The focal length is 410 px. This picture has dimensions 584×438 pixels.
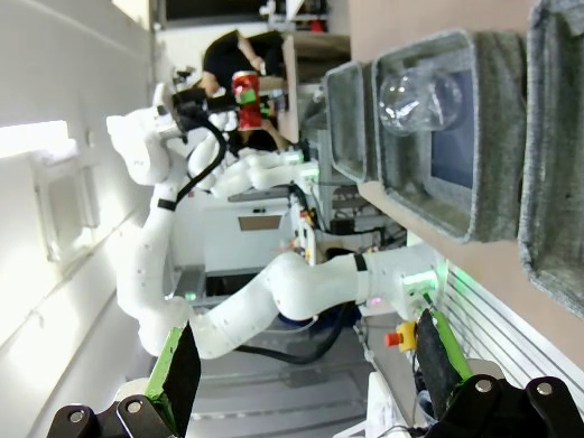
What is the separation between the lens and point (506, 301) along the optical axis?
0.440 meters

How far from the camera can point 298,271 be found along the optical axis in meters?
0.879

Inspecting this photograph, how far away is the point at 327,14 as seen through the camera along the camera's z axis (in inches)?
175.73

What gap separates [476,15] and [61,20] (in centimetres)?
346.3

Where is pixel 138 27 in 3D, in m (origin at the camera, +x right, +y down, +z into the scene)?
(-2.132, -2.662, 5.002)

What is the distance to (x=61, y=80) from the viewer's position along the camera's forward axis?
285.3 centimetres

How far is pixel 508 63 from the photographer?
0.339m

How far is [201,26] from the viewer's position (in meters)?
5.711

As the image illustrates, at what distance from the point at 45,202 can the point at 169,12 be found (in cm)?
433.4

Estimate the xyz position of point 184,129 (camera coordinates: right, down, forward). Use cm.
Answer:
(-23.5, -19.6, 86.3)

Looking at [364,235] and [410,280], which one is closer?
[410,280]

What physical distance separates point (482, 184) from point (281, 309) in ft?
1.935

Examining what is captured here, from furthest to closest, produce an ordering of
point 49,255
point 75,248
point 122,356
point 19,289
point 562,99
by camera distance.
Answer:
1. point 122,356
2. point 75,248
3. point 49,255
4. point 19,289
5. point 562,99

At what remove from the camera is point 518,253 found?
41.2 cm

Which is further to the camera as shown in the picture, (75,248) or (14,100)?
(75,248)

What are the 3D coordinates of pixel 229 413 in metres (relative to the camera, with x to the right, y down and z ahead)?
(-0.634, 1.966, 3.794)

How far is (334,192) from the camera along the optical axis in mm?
2347

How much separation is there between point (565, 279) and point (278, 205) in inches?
130.43

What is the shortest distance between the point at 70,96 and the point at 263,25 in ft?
11.982

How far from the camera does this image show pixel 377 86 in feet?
1.989

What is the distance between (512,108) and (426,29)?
295 millimetres

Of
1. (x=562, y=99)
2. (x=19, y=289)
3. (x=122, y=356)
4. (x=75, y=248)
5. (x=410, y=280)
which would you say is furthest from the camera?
(x=122, y=356)

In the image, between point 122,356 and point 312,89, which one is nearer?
point 312,89
